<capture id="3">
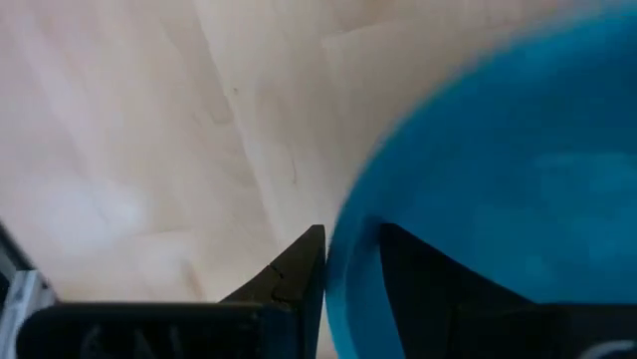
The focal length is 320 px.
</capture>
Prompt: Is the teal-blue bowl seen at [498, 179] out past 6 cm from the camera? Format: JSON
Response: {"answer": true}

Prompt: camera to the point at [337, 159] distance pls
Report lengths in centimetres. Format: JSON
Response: {"answer_cm": 14}

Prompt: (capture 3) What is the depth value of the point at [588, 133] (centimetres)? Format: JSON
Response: {"answer_cm": 11}

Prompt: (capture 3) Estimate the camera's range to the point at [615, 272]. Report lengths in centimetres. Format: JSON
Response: {"answer_cm": 13}

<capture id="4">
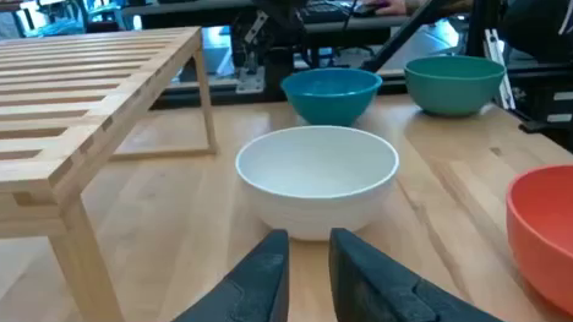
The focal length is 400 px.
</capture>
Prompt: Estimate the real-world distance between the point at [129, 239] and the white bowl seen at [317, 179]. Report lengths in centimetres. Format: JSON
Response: {"answer_cm": 21}

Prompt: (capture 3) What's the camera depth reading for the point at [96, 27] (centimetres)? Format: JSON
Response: {"answer_cm": 14}

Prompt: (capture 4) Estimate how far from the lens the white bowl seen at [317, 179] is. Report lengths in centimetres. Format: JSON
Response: {"answer_cm": 44}

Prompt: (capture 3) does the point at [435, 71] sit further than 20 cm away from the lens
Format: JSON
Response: {"answer": false}

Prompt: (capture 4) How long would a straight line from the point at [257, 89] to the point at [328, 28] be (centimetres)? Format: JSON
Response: {"answer_cm": 39}

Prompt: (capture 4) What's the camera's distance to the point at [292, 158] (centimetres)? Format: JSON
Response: {"answer_cm": 44}

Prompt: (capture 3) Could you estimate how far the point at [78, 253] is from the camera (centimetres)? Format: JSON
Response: {"answer_cm": 21}

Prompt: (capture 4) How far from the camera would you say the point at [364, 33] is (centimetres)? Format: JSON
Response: {"answer_cm": 107}

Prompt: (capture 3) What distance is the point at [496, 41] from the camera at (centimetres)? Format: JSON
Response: {"answer_cm": 11}

